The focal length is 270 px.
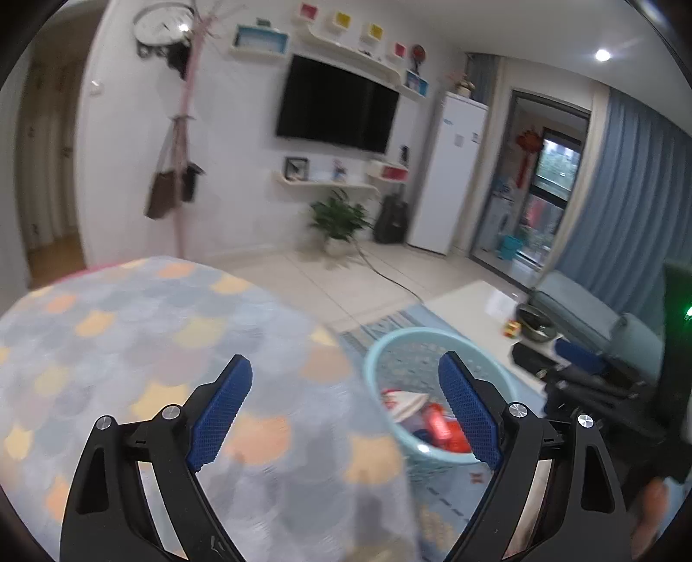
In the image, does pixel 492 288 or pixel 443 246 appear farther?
pixel 443 246

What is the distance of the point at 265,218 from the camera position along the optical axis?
1903mm

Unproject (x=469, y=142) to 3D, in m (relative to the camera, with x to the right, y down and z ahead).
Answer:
(1.219, -1.441, 2.180)

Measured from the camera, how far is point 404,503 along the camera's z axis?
0.15 m

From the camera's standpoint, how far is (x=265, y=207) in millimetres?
1859

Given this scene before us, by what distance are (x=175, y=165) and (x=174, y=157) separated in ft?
0.15

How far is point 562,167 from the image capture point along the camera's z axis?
2840 millimetres

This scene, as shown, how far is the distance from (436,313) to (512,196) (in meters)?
3.75

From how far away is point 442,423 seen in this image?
0.40 m

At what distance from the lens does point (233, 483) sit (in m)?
0.14

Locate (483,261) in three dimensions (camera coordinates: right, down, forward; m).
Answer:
(1.685, -0.303, 2.988)

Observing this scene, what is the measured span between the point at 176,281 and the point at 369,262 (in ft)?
6.71

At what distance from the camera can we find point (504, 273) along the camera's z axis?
2.83 metres

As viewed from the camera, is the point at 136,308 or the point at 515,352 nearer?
the point at 515,352

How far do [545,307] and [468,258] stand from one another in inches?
66.44

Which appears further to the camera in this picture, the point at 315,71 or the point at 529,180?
the point at 529,180

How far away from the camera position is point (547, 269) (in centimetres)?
217.2
